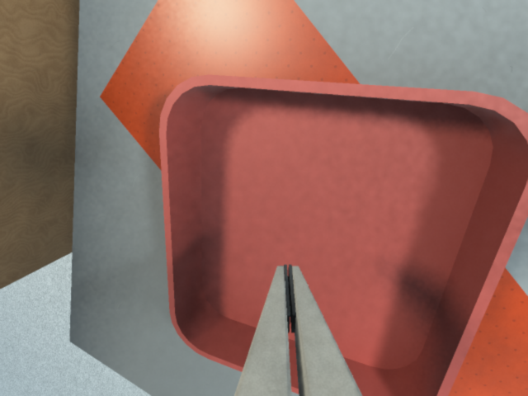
From what the wrist cam shows, up or down to be dead-on the spot at pixel x=454, y=35? Answer in JSON. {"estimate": "up"}
Distance of the bin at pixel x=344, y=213 from the gripper fingertips (cm)? No need to be exact. Answer in JSON. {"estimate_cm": 11}
Of the spot at pixel x=467, y=255 and the spot at pixel x=139, y=38, which do my fingertips lie closer to? Answer in JSON. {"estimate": "spot at pixel x=467, y=255"}
